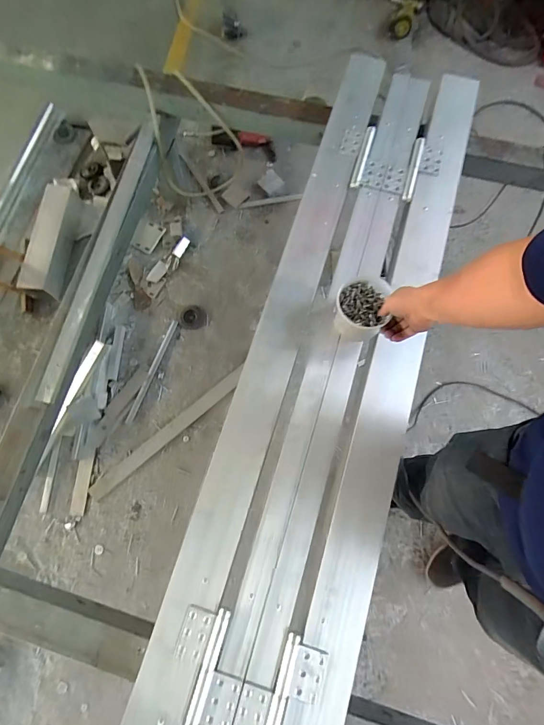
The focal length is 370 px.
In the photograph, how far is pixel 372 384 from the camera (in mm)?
956

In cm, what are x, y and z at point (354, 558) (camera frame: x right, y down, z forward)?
(16.2, 38.3, 72.9)

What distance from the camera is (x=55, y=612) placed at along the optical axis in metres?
0.777

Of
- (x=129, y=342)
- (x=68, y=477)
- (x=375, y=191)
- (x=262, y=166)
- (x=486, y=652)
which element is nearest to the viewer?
(x=375, y=191)

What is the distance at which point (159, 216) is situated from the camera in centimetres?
156.8

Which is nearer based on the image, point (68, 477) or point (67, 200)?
point (68, 477)

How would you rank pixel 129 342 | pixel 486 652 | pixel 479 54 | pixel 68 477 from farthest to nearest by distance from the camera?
pixel 479 54 > pixel 129 342 > pixel 68 477 > pixel 486 652

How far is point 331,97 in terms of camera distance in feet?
6.867

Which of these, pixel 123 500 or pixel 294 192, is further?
pixel 294 192

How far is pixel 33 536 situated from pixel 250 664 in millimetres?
958

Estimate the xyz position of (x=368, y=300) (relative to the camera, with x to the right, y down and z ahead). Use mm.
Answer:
(202, -130, 780)

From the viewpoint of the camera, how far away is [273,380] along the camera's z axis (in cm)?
81.8

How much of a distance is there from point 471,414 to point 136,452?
1.194m

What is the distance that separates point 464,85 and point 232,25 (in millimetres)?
1364

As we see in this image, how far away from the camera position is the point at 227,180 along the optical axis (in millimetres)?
1602

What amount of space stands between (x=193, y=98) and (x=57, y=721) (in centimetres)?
189.0

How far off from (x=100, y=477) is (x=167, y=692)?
0.775 m

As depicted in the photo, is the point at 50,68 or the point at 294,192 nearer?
the point at 50,68

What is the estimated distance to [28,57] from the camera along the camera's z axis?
1141 millimetres

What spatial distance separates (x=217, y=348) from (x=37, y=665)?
1.122 m

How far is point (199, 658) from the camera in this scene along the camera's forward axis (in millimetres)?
660

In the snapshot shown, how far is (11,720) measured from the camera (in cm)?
110.9

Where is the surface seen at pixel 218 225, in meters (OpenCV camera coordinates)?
(-0.226, -0.573, 1.559)
